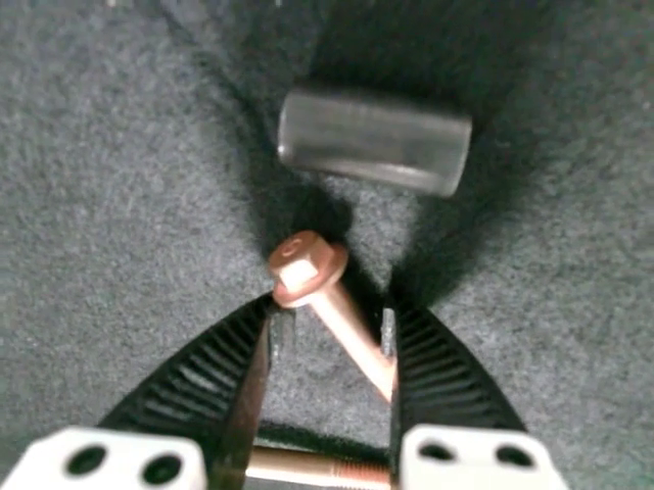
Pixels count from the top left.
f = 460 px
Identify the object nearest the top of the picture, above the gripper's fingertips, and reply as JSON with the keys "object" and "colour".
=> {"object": "smooth cylinder", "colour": "dark grey"}
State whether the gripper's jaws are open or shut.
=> Open
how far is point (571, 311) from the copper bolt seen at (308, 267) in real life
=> around 62 millimetres
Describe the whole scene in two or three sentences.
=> A gripper with black ribbed fingers and white mounts reaches in from the bottom of the picture over a dark, speckled fabric-like surface. A copper-coloured bolt with a flanged hex head lies around the fingertips, with a dark grey cylinder beyond it. Part of another copper-coloured threaded piece shows at the bottom edge, between the fingers.
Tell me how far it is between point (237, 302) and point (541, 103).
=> around 89 millimetres
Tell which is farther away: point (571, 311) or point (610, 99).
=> point (571, 311)
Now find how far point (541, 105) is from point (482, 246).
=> around 32 millimetres
